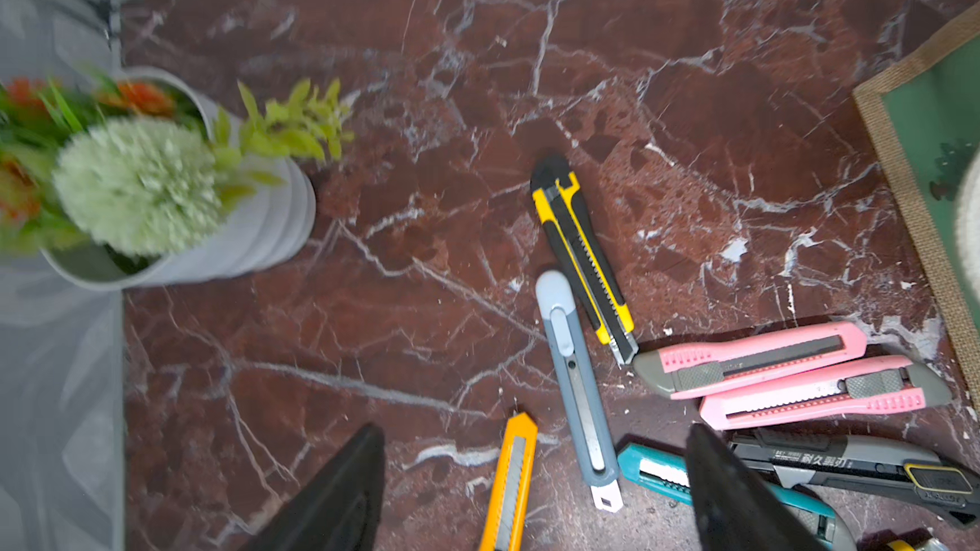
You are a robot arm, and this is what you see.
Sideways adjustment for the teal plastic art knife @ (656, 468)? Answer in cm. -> 8.4 right
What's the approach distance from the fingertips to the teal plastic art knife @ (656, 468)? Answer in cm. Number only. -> 10.8
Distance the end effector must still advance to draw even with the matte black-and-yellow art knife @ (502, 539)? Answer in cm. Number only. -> 8.9
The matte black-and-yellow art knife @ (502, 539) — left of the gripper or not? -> Yes.
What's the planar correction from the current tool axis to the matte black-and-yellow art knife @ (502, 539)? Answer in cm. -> 2.7 left and 22.4 down
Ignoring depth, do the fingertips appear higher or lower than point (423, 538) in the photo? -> Higher.
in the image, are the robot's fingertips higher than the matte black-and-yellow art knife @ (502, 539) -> Yes.
